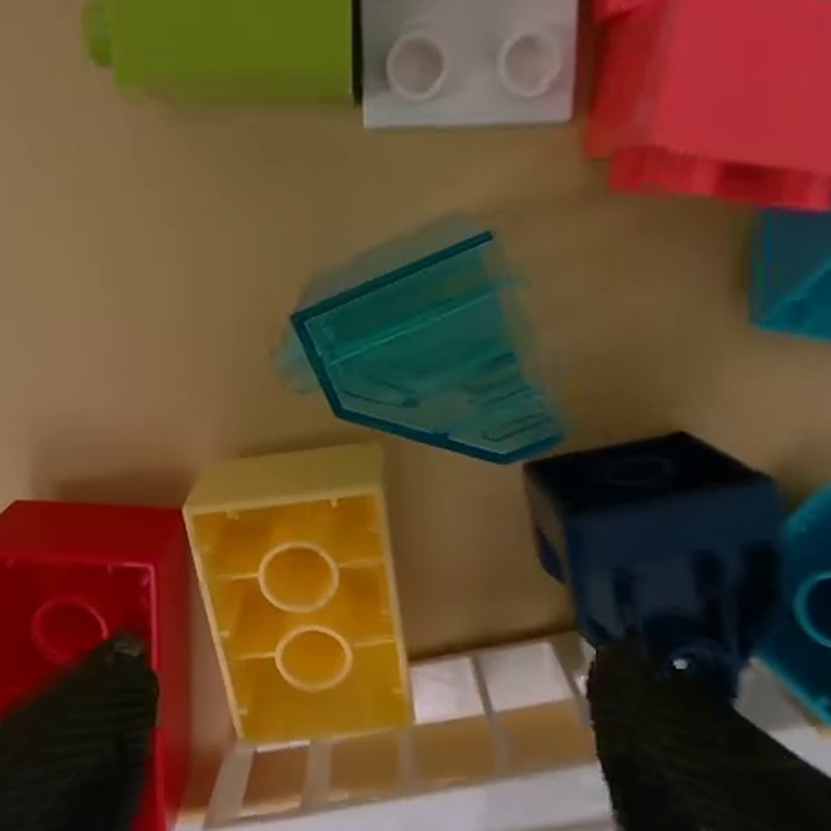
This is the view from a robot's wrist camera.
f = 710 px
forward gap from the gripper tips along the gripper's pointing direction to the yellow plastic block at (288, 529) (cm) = 3.0
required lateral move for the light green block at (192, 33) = left
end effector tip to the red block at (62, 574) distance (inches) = 2.4
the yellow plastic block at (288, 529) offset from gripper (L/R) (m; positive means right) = -0.013
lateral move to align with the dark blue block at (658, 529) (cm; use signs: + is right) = 4.5
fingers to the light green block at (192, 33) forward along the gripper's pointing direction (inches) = 1.1
